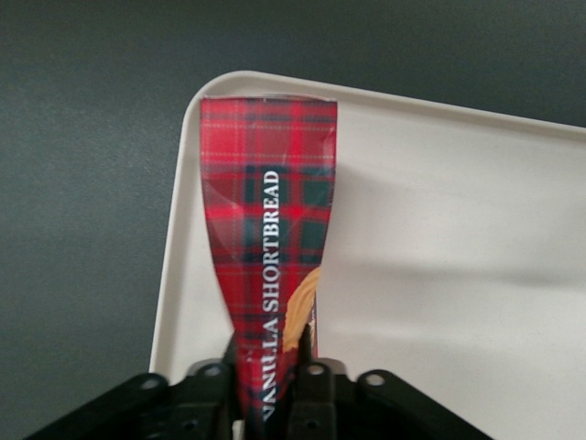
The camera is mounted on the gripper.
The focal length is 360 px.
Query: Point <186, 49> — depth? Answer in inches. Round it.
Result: 8 in.
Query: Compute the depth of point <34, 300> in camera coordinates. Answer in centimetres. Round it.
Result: 20 cm.
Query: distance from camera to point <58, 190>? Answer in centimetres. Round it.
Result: 19 cm.
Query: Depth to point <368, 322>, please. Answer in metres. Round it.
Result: 0.21 m.
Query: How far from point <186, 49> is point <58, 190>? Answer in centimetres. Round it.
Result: 11 cm.
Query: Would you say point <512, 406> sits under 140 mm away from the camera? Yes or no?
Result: No.
